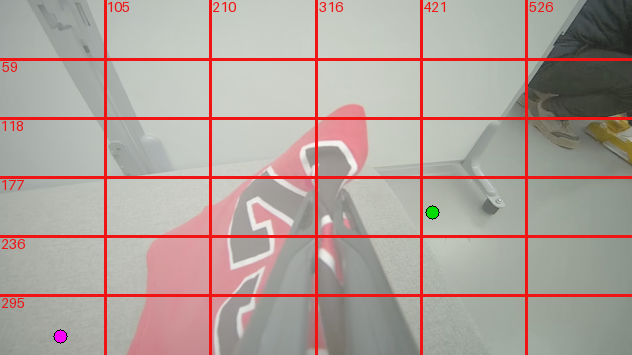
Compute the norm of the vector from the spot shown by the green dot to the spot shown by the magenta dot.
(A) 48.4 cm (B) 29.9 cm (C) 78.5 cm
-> (C)
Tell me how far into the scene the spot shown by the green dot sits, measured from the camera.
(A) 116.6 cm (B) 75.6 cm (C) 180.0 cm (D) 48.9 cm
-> (B)
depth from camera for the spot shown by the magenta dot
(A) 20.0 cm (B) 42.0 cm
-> (A)
